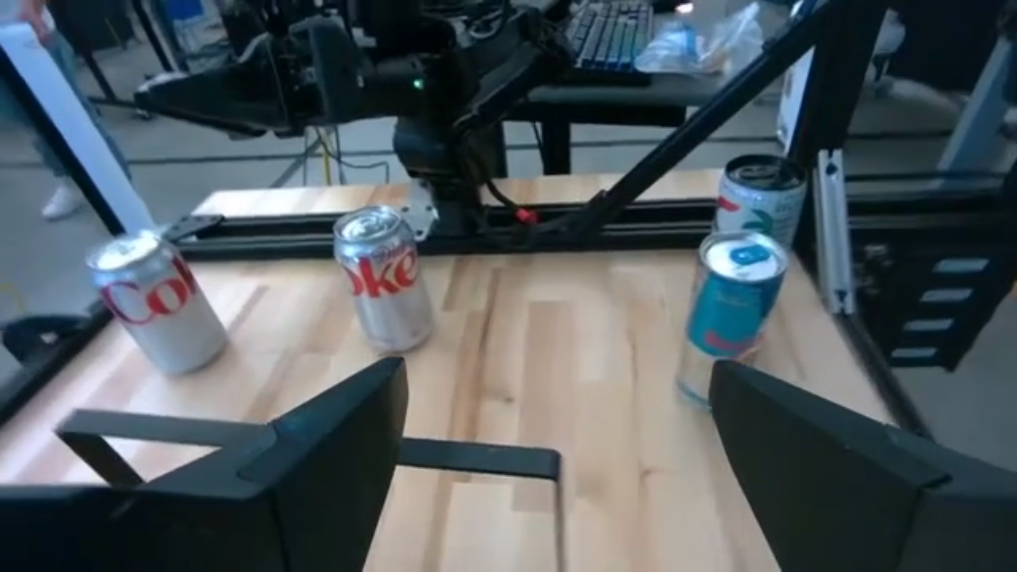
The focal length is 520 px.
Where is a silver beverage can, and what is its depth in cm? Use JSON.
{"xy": [375, 245], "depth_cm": 40.0}
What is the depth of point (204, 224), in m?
0.65
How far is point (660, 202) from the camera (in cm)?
59.8
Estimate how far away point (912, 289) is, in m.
0.53
